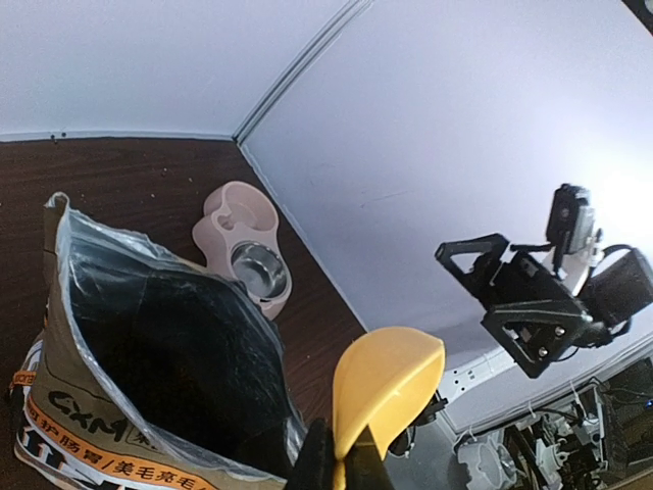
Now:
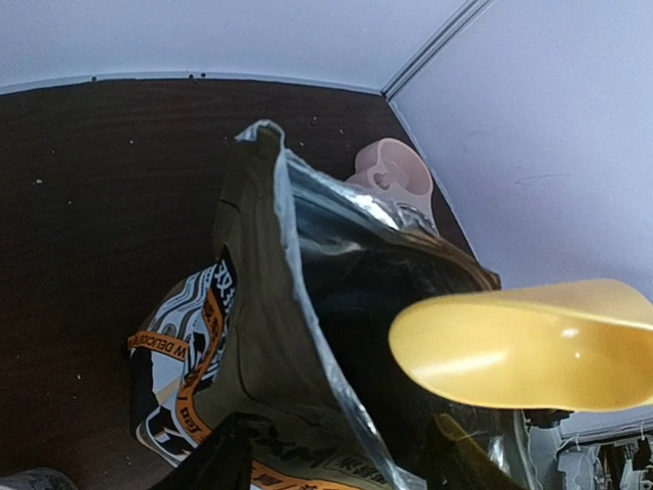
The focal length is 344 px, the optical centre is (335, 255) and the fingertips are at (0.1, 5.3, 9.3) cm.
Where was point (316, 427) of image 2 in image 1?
[100, 399]
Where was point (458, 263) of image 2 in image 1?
[219, 280]
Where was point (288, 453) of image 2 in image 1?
[91, 426]
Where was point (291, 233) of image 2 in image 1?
[64, 264]
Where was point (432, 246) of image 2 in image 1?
[188, 268]
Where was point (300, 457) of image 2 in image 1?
[101, 429]
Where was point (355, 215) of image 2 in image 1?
[126, 251]
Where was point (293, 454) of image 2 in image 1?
[94, 426]
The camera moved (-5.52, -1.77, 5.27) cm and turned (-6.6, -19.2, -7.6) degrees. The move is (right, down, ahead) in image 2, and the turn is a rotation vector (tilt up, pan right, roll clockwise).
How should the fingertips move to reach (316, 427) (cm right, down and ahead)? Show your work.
Same point in image 1: (100, 399)
Lens distortion: too large to triangulate
Depth ≈ 8.7 cm
Right of the camera ≈ -0.5 cm
Down from the camera ≈ 4.7 cm
Offset = (right, down, depth) − fingertips = (-0.5, 4.7, 8.7) − (0.1, 5.3, 9.3) = (-0.6, -0.6, -0.6) cm
Between the fingers? yes
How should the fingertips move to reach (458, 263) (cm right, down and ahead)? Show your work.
Same point in image 1: (219, 280)
Lens distortion: too large to triangulate
Depth ≈ 13.3 cm
Right of the camera ≈ 5.0 cm
Down from the camera ≈ 0.3 cm
Offset = (right, down, depth) − fingertips = (5.0, 0.3, 13.3) − (0.1, 5.3, 9.3) = (4.9, -5.0, 4.0) cm
Between the fingers? no
